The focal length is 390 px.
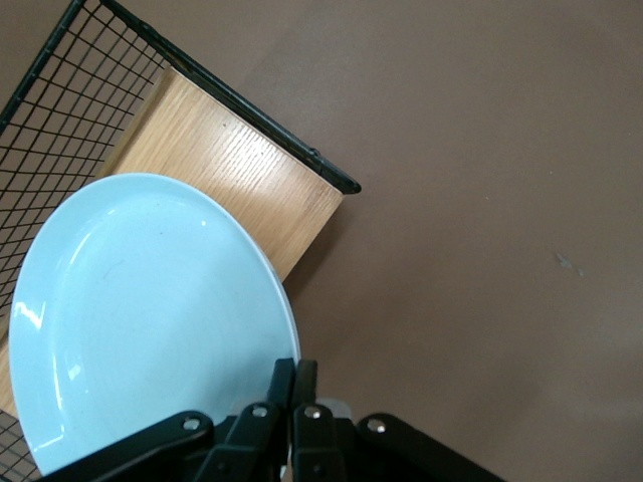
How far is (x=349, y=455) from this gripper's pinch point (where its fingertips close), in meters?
0.059

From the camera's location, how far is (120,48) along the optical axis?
418 mm

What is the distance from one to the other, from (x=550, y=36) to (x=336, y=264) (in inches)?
13.52

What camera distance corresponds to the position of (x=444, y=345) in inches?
18.47

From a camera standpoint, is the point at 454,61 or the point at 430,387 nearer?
the point at 454,61

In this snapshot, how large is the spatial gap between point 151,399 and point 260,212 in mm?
141

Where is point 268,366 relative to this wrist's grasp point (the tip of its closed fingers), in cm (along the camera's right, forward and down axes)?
(-1.3, 0.6, -0.6)

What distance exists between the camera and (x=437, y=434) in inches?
19.13

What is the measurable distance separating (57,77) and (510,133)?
505mm

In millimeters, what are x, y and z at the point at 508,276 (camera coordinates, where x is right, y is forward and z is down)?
(218, 458, 40)

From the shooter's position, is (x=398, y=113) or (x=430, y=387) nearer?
(x=398, y=113)

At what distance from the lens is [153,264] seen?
0.183m

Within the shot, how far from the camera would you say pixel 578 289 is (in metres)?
0.460

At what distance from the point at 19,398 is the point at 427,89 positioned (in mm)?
430

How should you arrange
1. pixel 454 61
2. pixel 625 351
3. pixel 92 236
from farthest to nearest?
pixel 625 351 > pixel 454 61 > pixel 92 236

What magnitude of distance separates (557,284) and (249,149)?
1.297 ft

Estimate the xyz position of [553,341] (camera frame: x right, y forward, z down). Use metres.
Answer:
(0.279, 0.469, 0.121)

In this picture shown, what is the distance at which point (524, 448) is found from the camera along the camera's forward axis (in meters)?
0.489

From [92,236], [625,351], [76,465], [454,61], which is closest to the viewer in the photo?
[76,465]

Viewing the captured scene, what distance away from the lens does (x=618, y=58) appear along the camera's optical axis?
424 mm

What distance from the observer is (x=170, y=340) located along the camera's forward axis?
7.29 inches

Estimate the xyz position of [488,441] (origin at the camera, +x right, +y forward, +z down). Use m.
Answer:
(0.208, 0.488, 0.252)

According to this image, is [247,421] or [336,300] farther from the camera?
[336,300]

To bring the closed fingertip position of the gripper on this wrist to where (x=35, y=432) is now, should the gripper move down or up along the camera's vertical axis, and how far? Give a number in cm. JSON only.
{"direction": "down", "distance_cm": 3.0}

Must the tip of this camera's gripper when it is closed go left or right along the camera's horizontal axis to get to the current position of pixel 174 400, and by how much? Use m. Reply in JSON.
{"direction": "left", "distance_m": 0.062}

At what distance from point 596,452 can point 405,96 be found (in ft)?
1.651

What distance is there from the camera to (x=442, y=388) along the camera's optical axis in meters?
0.477
